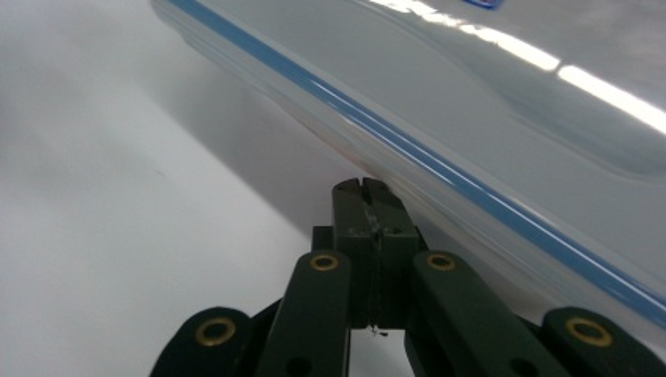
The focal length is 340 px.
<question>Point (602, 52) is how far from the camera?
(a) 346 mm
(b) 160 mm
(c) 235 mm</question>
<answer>(b)</answer>
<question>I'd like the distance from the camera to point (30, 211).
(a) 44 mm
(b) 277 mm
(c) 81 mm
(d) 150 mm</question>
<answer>(d)</answer>
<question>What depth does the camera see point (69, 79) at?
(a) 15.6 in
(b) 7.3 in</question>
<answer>(b)</answer>
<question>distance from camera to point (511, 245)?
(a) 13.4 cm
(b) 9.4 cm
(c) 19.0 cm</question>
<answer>(b)</answer>
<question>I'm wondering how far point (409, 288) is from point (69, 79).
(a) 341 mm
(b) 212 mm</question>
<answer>(b)</answer>
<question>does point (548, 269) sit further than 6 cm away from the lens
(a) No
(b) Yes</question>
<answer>(b)</answer>
